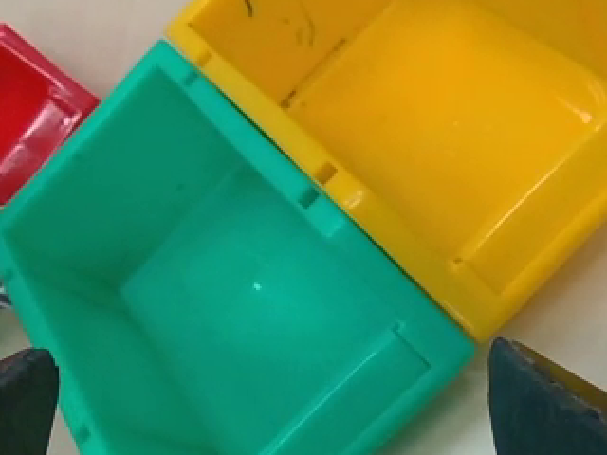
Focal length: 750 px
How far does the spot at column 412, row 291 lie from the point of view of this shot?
238 mm

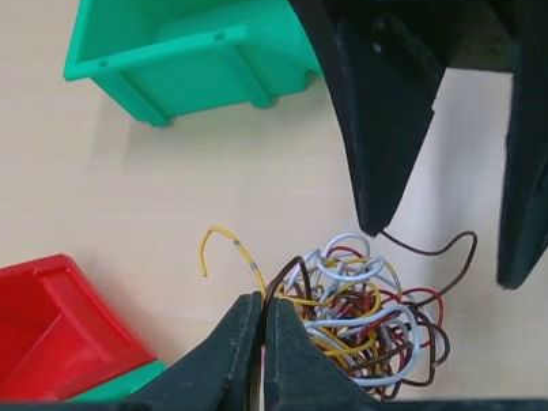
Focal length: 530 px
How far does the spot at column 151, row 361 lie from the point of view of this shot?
321 mm

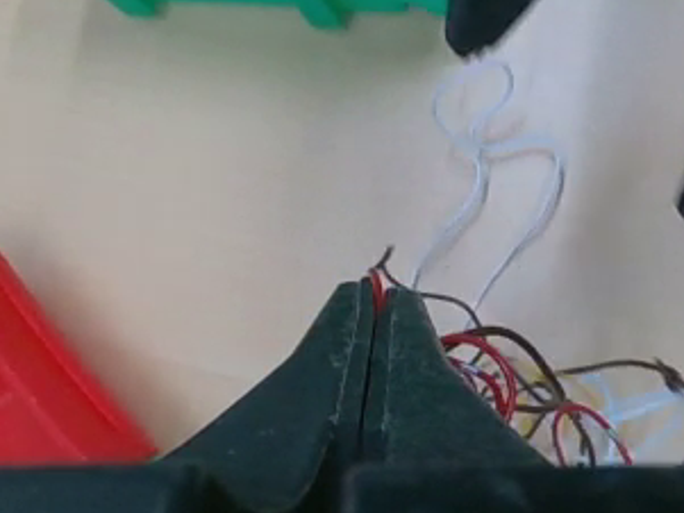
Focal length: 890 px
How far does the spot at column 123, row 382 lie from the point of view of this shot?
390 mm

